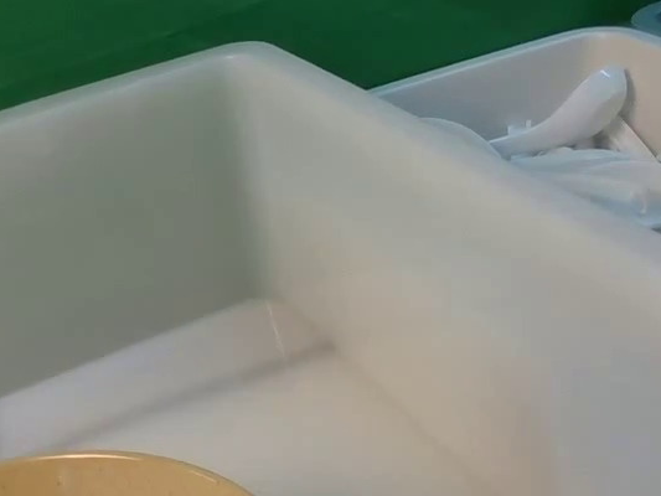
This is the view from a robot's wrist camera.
What distance separates the surface at column 535, row 428 from the camera?
About 43.2 centimeters.

What distance separates the surface at column 252, row 377 from the camera?
About 60.8 centimeters.

What distance separates the surface at column 199, row 184 from the camera?
About 62.8 centimeters.

What distance separates the surface at column 572, row 412 from the camera?
About 40.3 centimeters.

What distance separates the surface at column 179, row 284 from the camera?
About 64.7 centimeters.

What distance separates the surface at column 425, row 168 from the camera?
About 45.4 centimeters.

Find the distance between the surface at column 205, row 123 and the camera.
About 61.7 centimeters.

